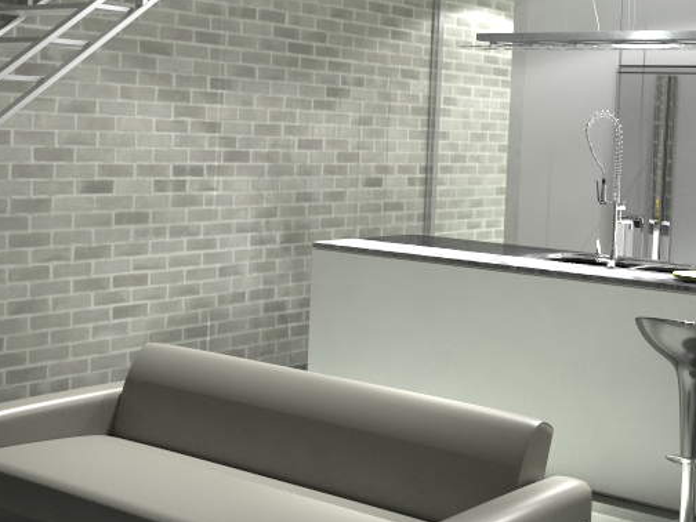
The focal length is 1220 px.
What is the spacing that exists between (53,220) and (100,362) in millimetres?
867

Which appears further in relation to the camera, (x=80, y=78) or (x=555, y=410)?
(x=80, y=78)

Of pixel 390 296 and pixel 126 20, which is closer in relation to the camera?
pixel 126 20

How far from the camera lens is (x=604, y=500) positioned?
5.41 meters

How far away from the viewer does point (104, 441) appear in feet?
15.2

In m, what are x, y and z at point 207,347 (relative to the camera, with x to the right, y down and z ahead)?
(-0.84, 0.52, 7.49)

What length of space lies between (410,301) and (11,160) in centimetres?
214

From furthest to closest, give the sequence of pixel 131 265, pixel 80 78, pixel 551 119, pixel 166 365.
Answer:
pixel 551 119 → pixel 131 265 → pixel 80 78 → pixel 166 365

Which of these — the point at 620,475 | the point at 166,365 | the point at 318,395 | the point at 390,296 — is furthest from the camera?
the point at 390,296

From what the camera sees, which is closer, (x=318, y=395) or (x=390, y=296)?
(x=318, y=395)

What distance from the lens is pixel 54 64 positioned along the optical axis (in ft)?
21.0

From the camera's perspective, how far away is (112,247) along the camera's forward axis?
6839 mm

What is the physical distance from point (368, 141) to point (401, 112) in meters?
0.43

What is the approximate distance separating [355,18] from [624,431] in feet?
12.9

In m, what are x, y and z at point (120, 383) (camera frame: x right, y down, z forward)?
(-0.89, 0.48, 4.92)

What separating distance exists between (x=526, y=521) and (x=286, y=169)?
468 cm

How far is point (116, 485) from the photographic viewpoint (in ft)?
13.1

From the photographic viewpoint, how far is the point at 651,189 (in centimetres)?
718

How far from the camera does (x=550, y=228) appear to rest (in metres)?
7.70

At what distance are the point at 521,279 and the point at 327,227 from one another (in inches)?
109

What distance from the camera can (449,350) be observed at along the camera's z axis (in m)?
5.94

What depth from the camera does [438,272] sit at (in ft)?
19.5

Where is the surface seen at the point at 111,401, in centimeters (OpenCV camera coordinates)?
(-91, 53, 481)
